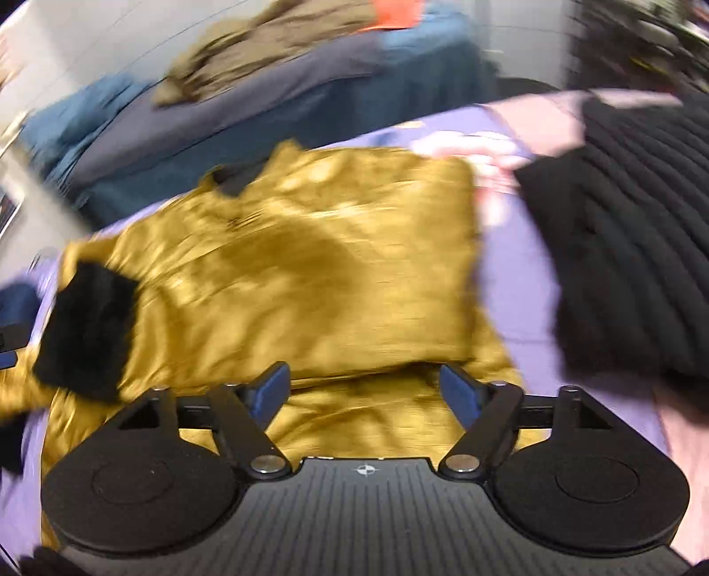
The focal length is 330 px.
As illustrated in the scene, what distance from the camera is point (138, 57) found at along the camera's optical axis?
1.09 metres

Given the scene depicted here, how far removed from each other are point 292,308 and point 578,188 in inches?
9.23

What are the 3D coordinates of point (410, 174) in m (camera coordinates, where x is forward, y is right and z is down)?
(0.266, 0.039, -0.098)

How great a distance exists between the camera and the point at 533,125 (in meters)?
0.32

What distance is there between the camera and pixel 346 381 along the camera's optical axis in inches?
8.23

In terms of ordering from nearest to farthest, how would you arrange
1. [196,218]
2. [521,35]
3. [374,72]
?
[196,218] → [374,72] → [521,35]

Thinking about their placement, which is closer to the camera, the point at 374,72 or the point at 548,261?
the point at 548,261

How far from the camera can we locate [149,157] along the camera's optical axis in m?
0.83

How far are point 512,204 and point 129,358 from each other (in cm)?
36.9

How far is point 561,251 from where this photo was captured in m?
0.21

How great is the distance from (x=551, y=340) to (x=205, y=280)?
0.911 ft

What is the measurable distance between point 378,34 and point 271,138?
35.8 centimetres

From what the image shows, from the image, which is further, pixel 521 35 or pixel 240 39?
pixel 521 35

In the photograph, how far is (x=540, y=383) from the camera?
0.623ft

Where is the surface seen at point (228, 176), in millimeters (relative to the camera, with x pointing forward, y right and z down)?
(389, -177, -149)

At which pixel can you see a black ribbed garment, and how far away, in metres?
(629, 230), 0.146 metres

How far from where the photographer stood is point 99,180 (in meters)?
0.92

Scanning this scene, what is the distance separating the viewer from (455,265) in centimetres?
20.2

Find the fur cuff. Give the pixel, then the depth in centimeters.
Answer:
[84, 332], 22.6 centimeters
